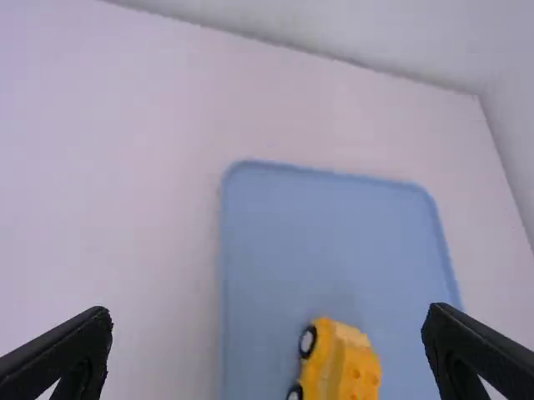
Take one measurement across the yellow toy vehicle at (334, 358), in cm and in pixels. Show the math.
True span ≈ 6.7 cm
Opposite edges: (300, 358), (379, 358)
Span in pixels = 379 - 300 = 79 px
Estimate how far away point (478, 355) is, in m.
0.071
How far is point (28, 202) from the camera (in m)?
0.267
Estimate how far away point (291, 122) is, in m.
0.398
